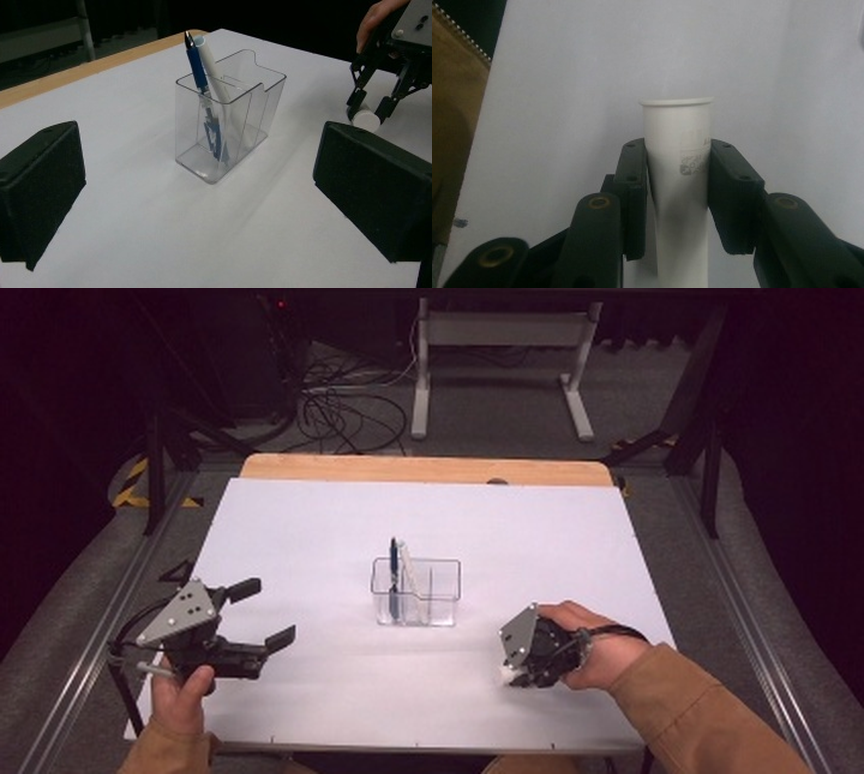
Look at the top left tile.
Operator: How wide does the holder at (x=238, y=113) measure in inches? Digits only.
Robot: 5.9
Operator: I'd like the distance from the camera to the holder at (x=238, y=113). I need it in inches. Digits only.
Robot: 9.5
